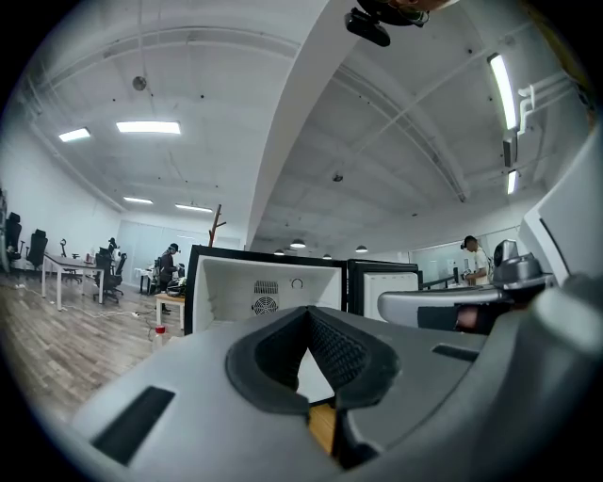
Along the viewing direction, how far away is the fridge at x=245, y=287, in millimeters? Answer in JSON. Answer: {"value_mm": 486}
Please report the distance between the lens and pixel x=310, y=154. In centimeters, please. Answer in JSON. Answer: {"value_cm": 265.2}
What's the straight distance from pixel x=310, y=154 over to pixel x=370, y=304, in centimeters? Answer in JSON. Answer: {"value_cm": 298.6}
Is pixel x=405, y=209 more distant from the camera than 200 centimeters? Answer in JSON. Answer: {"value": true}
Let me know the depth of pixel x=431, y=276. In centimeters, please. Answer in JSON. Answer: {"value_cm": 459.3}
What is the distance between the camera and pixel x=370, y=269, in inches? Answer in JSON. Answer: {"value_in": 15.2}
